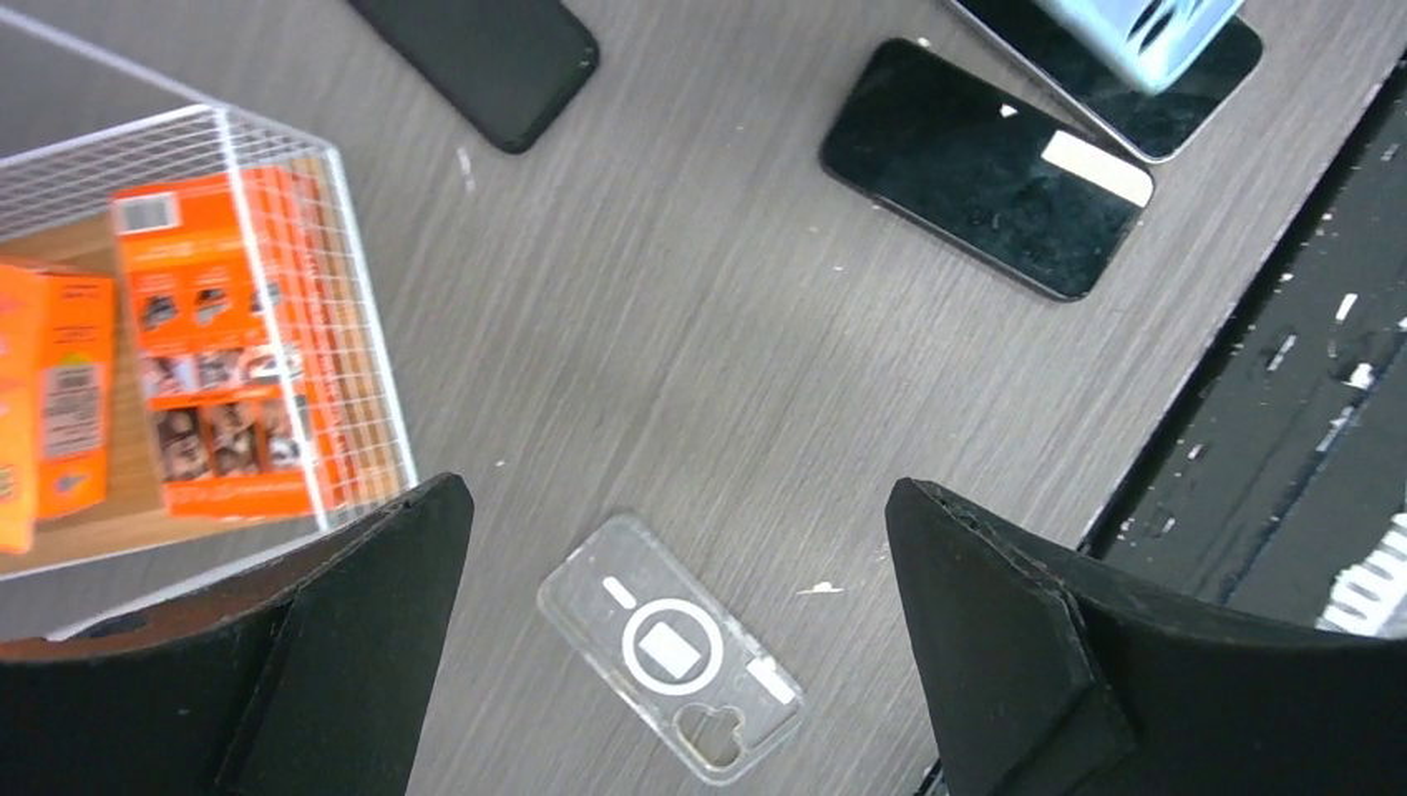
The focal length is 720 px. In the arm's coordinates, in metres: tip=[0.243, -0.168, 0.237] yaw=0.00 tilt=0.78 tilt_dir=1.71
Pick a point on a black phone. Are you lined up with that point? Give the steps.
Black phone: pixel (505, 53)
Where the gripper would land if lowered vertically: (755, 392)
Error right in the picture ≈ -0.127 m
Error up in the picture ≈ 0.173 m
Picture right, in the arm's axes = (cos(yaw), sin(yaw)) = (cos(0.00), sin(0.00)) = (1.000, 0.000)
Picture up, in the arm's axes = (-sin(yaw), cos(yaw)) = (0.000, 1.000)
Move = error right × picture right + error up × picture up = -0.127 × (1.000, 0.000) + 0.173 × (0.000, 1.000) = (-0.127, 0.173) m
Goal = tip + move = (0.243, -0.168) + (-0.127, 0.173) = (0.116, 0.005) m
Distance to move = √((-0.127)² + 0.173²) = 0.215 m
Lined up (within 0.02 m)? 0.215 ≥ 0.02, so no
